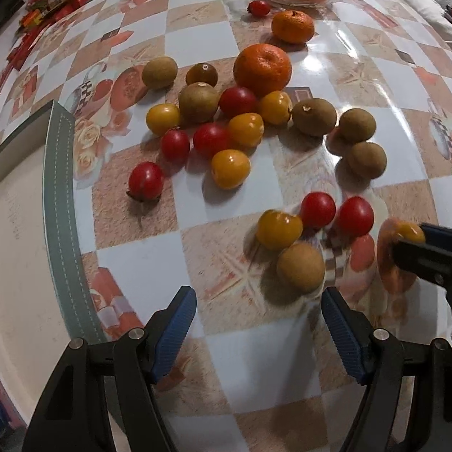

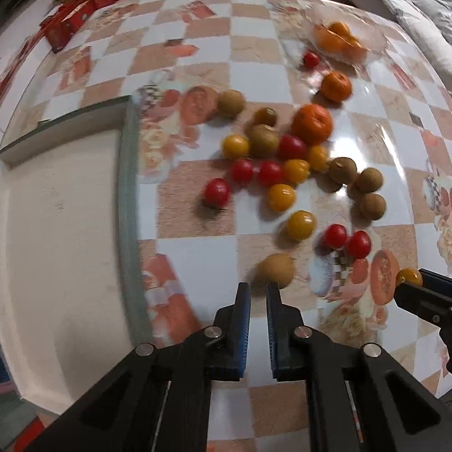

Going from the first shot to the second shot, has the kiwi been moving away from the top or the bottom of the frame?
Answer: The bottom.
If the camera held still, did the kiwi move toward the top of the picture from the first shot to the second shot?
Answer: Yes.
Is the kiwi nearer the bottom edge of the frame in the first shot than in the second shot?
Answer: Yes.
